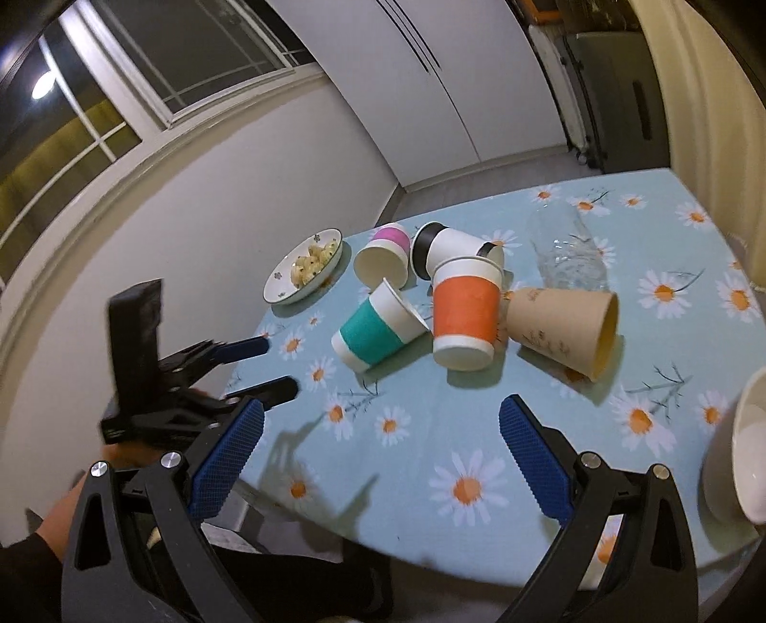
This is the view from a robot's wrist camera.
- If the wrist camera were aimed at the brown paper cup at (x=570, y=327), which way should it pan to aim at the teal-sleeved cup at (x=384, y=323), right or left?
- Left.
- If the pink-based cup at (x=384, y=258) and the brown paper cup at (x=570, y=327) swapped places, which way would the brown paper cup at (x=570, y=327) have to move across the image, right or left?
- Left.
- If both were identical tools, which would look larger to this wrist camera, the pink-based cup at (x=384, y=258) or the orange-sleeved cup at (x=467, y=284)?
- The orange-sleeved cup.
